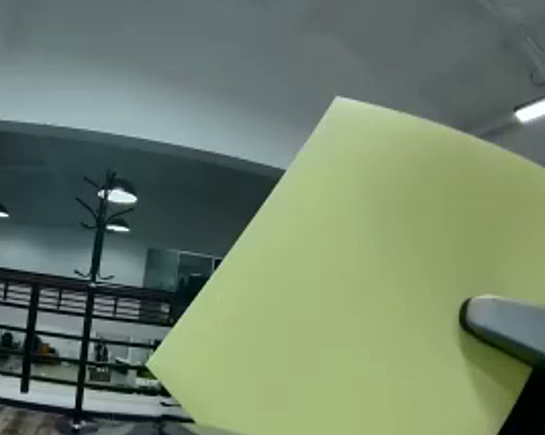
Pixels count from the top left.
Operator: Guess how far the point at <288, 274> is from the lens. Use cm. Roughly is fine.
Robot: About 30 cm
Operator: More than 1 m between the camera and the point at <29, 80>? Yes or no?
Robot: Yes
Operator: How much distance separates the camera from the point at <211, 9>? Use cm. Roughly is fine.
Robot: About 286 cm
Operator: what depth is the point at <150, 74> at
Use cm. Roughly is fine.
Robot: About 241 cm
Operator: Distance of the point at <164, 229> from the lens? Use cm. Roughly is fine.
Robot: About 469 cm
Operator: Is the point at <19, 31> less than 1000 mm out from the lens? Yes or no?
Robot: No
